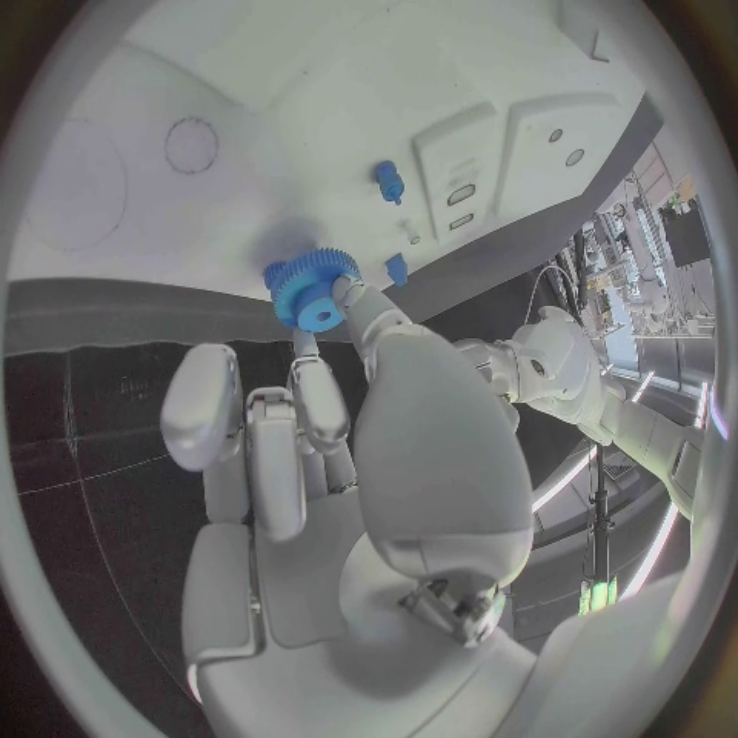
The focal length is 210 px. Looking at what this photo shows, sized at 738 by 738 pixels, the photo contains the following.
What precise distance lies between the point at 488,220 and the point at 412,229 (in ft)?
0.344

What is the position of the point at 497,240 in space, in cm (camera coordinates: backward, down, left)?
(-23.6, -14.5, -19.3)

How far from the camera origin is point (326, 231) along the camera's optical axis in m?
0.138

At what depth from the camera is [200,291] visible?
0.446 ft

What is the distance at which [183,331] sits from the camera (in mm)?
165

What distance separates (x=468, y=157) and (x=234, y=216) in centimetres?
14.5

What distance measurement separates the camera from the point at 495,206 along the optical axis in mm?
153

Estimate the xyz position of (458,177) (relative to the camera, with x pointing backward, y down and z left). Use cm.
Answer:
(-11.1, -10.6, -6.7)

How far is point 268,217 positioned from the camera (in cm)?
10.4

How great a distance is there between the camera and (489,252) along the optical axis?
0.271 metres

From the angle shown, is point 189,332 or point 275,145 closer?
point 275,145

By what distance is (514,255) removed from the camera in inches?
12.27

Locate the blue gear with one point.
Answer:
(314, 291)

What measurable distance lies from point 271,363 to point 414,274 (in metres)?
0.568

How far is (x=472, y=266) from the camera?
31.3 cm

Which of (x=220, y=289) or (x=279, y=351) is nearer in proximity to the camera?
(x=220, y=289)

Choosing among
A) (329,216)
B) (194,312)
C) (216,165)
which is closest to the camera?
(216,165)

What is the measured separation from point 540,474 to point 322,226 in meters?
1.557
